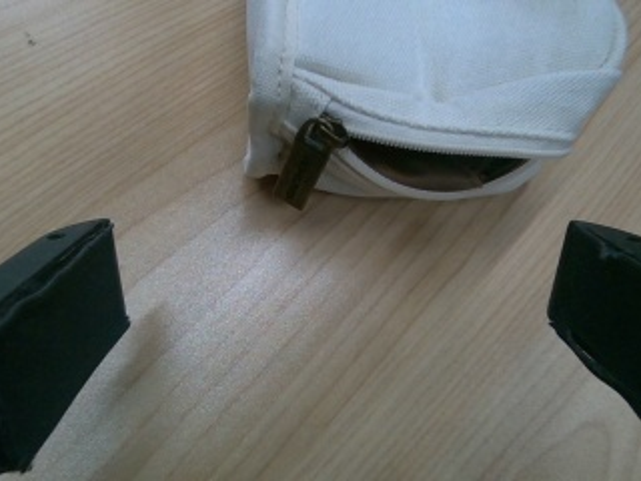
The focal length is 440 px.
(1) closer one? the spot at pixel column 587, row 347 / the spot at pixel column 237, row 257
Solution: spot at pixel column 587, row 347
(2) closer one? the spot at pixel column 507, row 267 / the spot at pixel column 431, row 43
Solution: spot at pixel column 431, row 43
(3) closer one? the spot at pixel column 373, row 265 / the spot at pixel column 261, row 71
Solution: spot at pixel column 261, row 71
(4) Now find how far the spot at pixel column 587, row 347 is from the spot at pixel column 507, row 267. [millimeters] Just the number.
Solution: 56
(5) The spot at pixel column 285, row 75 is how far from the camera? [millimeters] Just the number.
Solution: 98
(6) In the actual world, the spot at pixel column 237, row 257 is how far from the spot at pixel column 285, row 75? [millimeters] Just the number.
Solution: 52
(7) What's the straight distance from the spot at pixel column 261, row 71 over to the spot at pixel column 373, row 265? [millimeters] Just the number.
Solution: 63
